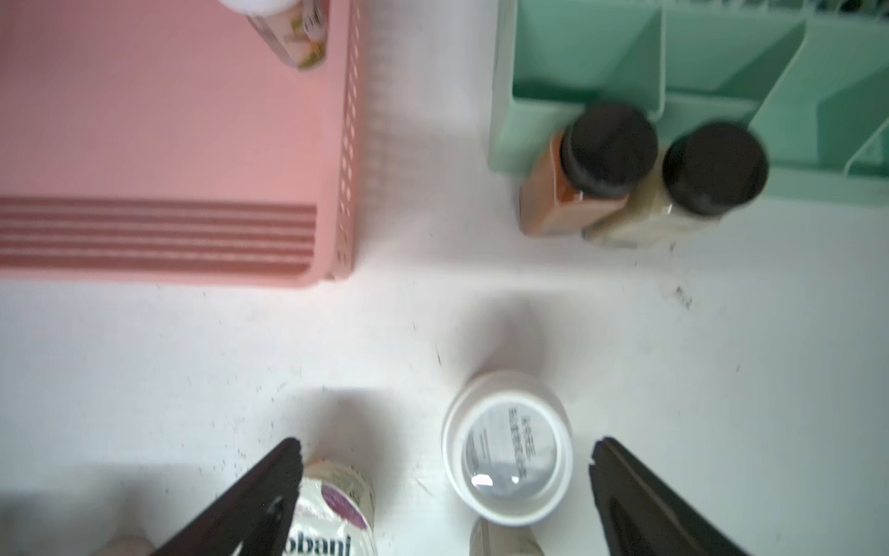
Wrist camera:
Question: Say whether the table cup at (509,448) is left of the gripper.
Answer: No.

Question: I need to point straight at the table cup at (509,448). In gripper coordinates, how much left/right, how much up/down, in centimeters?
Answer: Right 3.4 cm and down 6.7 cm.

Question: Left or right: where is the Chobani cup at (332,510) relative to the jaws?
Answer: Left.

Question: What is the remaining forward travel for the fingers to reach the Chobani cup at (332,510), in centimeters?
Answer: Roughly 4.2 cm.

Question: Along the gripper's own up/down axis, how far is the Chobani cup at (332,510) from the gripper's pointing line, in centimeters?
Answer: Down 10.6 cm.

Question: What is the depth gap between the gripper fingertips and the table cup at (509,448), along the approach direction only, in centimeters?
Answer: Roughly 5.0 cm.

